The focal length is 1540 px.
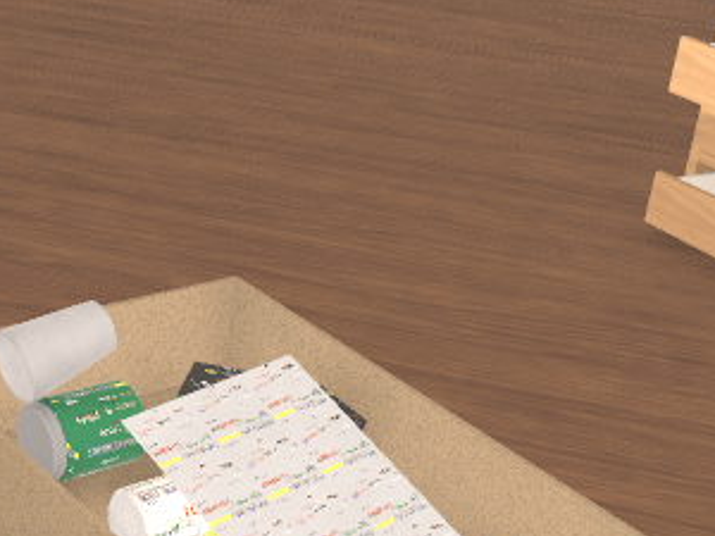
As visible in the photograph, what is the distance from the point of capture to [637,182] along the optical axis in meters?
2.521

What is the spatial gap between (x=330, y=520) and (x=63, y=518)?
229 millimetres

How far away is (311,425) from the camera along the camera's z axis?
4.570 ft

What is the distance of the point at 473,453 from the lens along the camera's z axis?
1.447 m

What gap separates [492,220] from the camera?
7.512 feet

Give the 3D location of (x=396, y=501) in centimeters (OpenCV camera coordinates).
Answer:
(3.5, 20.7, 136.2)

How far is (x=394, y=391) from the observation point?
1.518 metres

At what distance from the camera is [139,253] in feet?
6.634

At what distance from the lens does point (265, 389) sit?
55.32 inches

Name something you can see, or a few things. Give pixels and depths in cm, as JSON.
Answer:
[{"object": "cup", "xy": [53, 348], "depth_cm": 144.5}]

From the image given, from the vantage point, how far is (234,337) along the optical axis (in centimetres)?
171.0

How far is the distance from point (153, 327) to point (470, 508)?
405mm

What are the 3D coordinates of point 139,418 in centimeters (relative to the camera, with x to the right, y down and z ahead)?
(-18.8, 13.0, 131.6)
